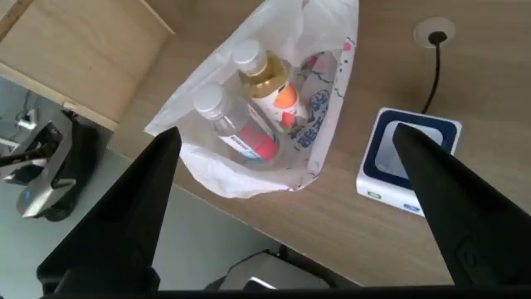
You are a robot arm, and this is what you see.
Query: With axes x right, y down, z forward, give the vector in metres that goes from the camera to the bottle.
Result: (0.009, -0.075, 0.354)
